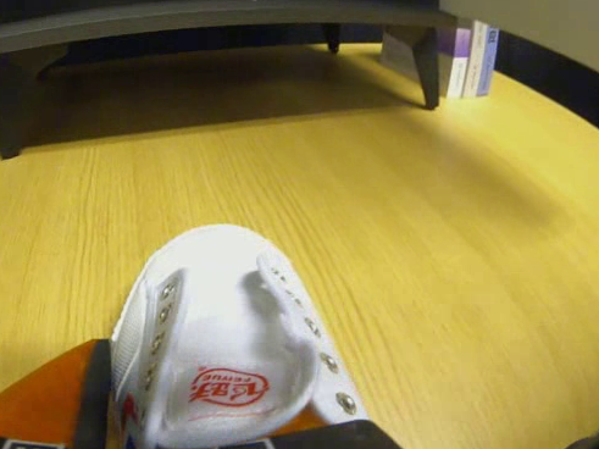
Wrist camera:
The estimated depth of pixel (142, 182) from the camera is 11 in.
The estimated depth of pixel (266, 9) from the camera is 11 in.
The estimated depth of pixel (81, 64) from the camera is 20 in.
